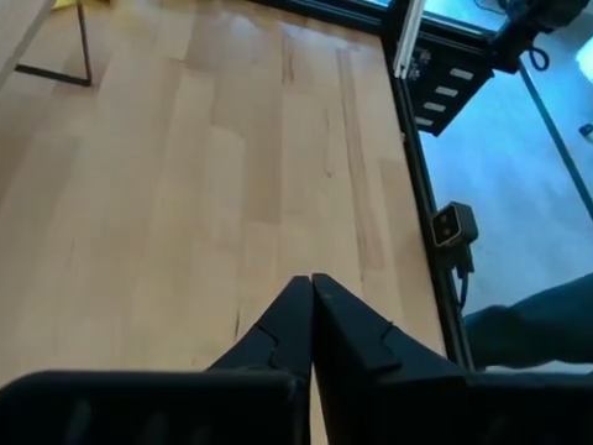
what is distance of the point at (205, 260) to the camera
I'd say 419 millimetres.
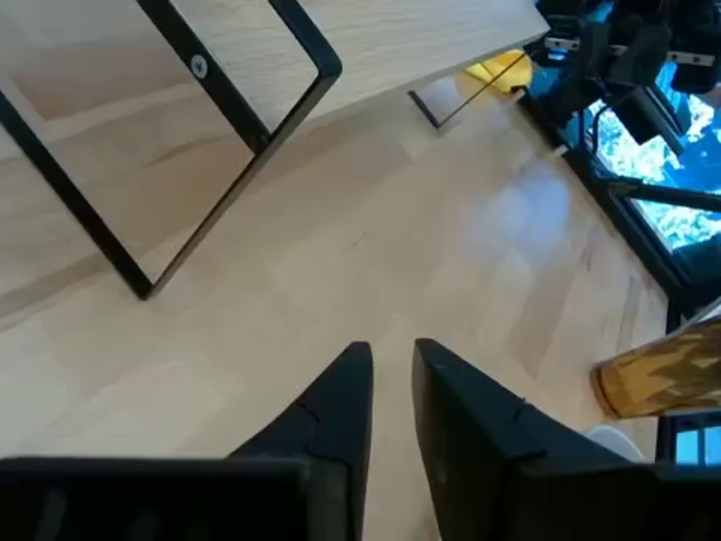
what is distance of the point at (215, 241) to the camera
I'd say 315 millimetres.
